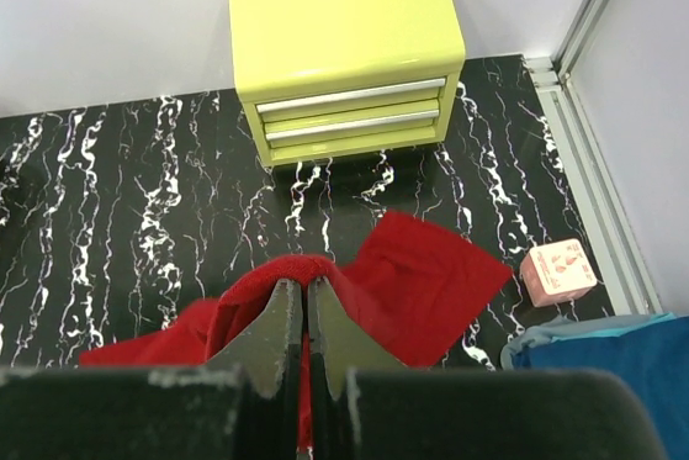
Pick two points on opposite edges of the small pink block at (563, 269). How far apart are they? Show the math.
Real size ≈ 7.6 cm
Endpoints: (526, 285), (587, 259)
Apparent size = √((587 − 526)² + (285 − 259)²) = 66 px
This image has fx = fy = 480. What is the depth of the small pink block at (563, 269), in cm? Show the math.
Distance = focal length × real size / apparent size = 480 × 7.6 / 66 = 55.3 cm
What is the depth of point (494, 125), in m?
0.729
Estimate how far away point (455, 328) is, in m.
0.600
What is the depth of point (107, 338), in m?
0.644
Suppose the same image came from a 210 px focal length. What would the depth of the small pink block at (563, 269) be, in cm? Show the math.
Distance = focal length × real size / apparent size = 210 × 7.6 / 66 = 24.2 cm
